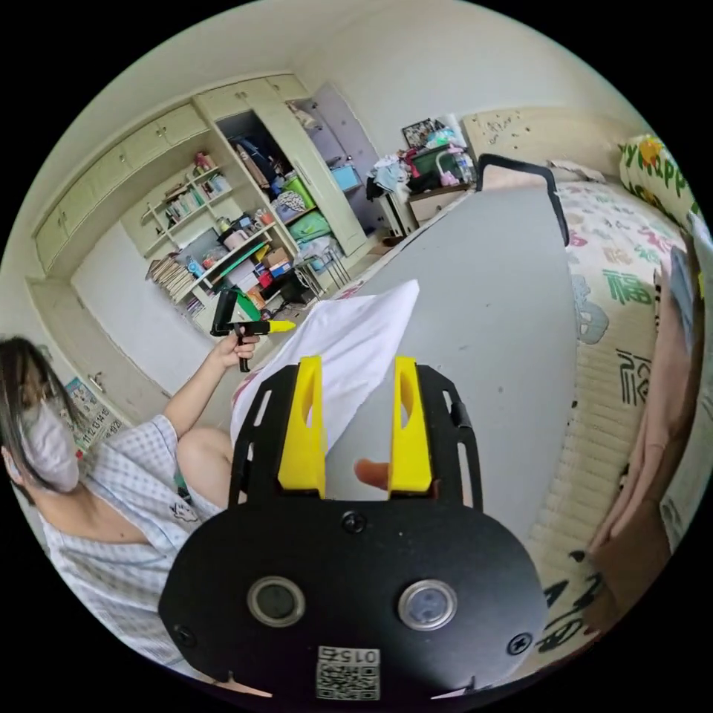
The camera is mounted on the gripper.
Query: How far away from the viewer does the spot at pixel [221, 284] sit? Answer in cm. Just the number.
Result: 184.6
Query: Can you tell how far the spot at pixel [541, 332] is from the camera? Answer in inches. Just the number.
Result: 9.1
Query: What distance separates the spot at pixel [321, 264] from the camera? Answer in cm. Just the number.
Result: 227.1
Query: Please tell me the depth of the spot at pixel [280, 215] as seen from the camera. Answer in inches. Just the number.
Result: 70.9
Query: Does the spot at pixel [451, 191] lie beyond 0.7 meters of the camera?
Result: Yep.
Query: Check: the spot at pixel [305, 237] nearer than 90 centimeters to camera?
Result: Nope.
